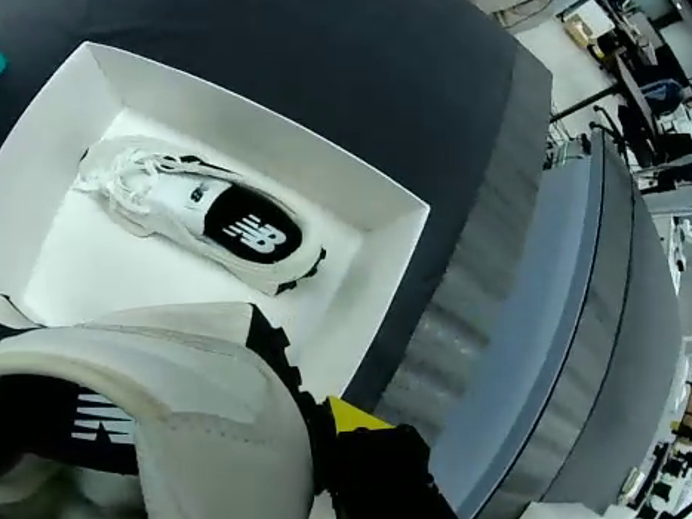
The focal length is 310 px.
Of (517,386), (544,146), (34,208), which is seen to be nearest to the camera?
(34,208)

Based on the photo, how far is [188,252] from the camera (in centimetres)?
31.9

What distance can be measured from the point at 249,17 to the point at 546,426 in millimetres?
906

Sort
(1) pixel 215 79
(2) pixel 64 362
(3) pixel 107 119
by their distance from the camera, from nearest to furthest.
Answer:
1. (2) pixel 64 362
2. (3) pixel 107 119
3. (1) pixel 215 79

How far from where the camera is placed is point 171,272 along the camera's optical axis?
0.311 metres

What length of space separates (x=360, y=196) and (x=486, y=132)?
0.326 meters

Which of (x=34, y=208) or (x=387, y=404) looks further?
(x=387, y=404)

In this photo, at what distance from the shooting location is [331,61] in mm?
393

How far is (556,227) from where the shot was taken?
504 millimetres

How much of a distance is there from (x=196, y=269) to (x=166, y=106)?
0.621 feet

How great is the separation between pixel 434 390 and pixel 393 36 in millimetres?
558

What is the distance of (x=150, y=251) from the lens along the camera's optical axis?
30.6 centimetres

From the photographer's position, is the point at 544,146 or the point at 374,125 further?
the point at 544,146

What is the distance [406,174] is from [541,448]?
0.606 m

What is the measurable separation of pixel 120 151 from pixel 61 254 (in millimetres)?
166

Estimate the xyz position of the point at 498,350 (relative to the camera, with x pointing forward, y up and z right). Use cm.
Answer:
(43.0, -13.4, 24.0)

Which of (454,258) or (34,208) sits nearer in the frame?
(34,208)

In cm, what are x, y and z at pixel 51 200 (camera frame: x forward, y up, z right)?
(24.8, 8.1, -35.0)

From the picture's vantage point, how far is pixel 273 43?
371mm

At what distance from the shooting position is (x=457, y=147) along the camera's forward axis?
1.434ft

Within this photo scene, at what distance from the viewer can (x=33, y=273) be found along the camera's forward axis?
251 mm

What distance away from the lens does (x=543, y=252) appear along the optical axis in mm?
483

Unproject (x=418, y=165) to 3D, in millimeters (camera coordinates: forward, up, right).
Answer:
(413, 129, 103)
